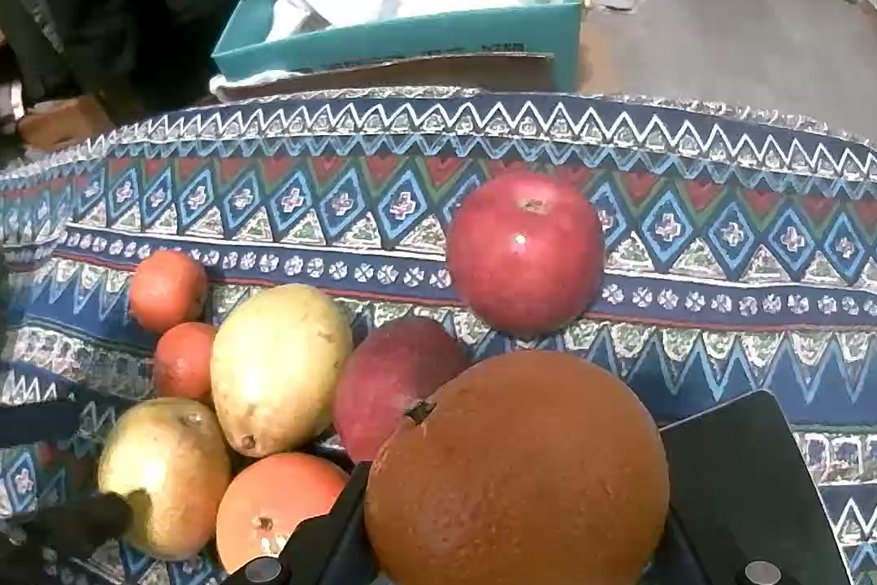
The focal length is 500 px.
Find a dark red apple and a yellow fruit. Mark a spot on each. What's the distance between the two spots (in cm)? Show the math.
Dark red apple: at (527, 249), depth ≈ 19.2 cm
Yellow fruit: at (283, 345), depth ≈ 18.4 cm
Offset across the image ≈ 10.3 cm
Depth offset = 19.2 - 18.4 = 0.8 cm
Total distance = √(offset across the image² + depth offset²) = √(10.3² + 0.8²) = 10.3 cm
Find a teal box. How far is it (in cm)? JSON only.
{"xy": [523, 29], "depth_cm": 37.6}
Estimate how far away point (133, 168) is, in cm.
26.7
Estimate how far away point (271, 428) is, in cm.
17.9
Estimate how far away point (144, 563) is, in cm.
19.0
